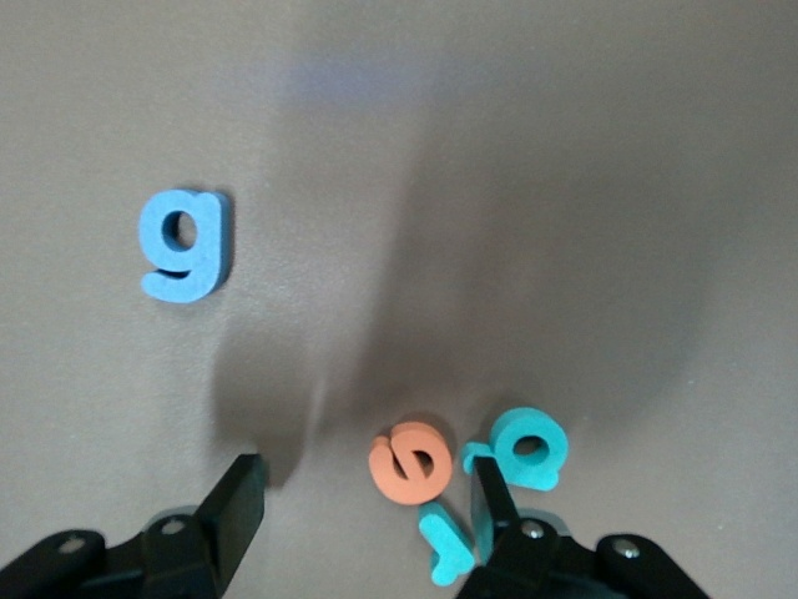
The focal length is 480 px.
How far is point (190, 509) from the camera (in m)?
0.161
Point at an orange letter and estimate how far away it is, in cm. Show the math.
Location: (414, 483)
Endpoints: (393, 428), (429, 500)
Size in the image = √((429 − 393)² + (500 − 428)²) = 80 px
Actual size ≈ 2.6 cm
Depth = focal length × actual size / size in the image = 480 × 2.6 / 80 = 15.6 cm
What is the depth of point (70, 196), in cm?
14.5
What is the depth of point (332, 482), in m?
0.161
